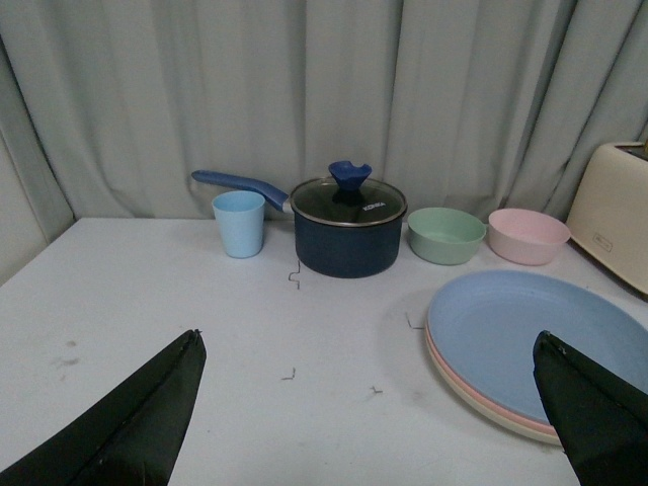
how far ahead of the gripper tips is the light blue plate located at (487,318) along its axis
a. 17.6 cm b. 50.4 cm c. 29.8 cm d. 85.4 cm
c. 29.8 cm
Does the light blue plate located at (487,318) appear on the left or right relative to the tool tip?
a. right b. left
a. right
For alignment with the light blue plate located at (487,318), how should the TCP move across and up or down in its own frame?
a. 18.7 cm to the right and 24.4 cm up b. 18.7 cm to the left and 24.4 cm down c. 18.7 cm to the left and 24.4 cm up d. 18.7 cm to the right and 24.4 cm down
d. 18.7 cm to the right and 24.4 cm down
